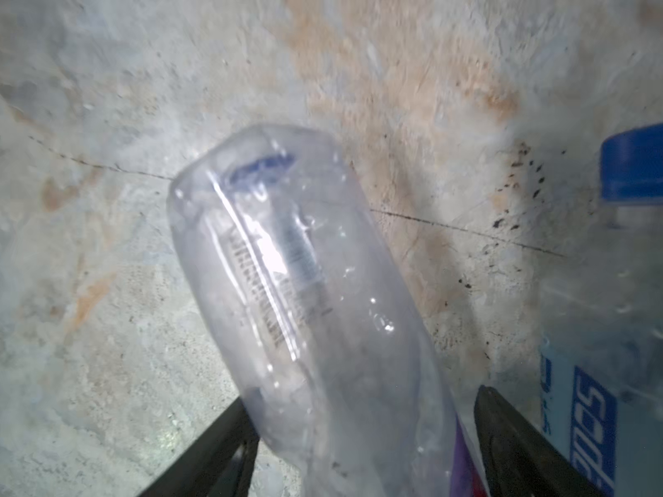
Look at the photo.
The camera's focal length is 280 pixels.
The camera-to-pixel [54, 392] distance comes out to 14.4 centimetres.
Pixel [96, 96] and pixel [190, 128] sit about 3.9 centimetres from each other.
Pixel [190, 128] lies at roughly 11.8 centimetres from the camera.
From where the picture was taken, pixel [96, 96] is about 12.2 centimetres away.
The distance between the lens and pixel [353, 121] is 10.7 centimetres.
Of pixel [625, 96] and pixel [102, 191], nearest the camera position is pixel [625, 96].
